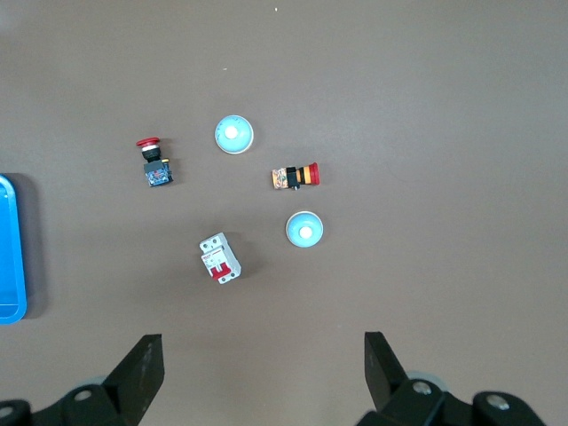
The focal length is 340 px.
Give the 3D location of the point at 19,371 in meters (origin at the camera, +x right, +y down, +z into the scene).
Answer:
(-0.500, 0.294, 0.638)

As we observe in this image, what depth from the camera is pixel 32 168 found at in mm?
591

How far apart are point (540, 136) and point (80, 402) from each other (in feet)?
2.368

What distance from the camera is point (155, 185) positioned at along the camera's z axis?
56.9cm

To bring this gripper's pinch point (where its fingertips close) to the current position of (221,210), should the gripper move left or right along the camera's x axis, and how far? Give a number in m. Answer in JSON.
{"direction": "left", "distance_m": 0.102}

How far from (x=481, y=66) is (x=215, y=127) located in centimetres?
46.1

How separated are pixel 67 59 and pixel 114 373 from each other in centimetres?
63.0

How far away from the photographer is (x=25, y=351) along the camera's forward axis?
63.3 cm

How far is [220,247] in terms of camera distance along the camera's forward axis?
1.820ft

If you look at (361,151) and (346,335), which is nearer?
(361,151)

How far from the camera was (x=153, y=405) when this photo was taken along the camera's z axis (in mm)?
648

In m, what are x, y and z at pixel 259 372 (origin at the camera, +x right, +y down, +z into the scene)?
(-0.049, 0.295, 0.639)

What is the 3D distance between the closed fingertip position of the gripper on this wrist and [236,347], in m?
0.512

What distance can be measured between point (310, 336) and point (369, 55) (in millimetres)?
504

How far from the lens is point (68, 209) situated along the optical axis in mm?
601

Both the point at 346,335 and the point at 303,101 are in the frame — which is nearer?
the point at 303,101

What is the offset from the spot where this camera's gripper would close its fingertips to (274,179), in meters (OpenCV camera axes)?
(-0.008, -0.117, 0.408)

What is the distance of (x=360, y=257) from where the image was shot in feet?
2.011

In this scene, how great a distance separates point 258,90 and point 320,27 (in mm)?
146

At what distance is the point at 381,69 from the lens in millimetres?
573

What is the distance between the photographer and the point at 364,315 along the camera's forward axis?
24.65 inches

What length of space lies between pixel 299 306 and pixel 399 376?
0.522 metres

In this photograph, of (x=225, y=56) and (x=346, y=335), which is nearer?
(x=225, y=56)

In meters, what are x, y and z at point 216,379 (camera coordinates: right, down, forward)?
(-0.129, 0.310, 0.641)

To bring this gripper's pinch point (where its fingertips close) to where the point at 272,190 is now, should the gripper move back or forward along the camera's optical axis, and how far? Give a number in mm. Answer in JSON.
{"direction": "forward", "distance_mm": 434}
